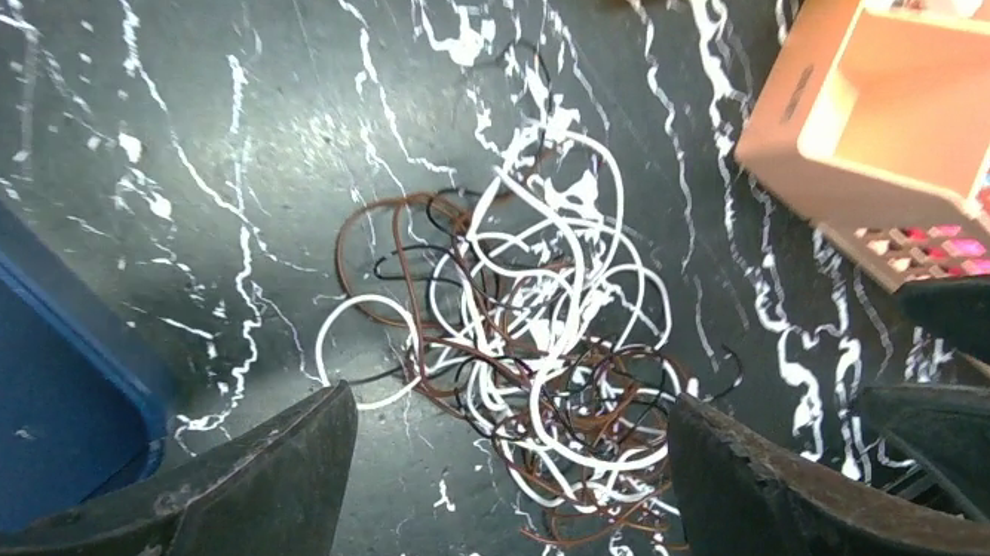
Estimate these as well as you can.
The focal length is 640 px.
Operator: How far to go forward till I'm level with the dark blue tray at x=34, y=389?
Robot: Approx. 3.8 centimeters.
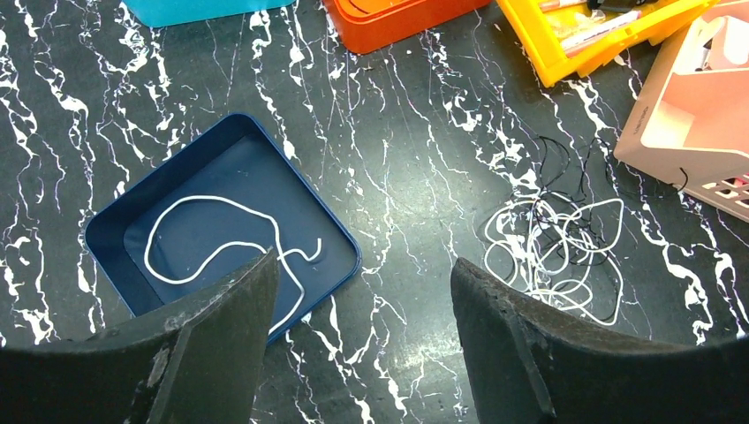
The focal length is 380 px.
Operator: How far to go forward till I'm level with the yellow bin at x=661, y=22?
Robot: Approx. 27.3 centimeters.
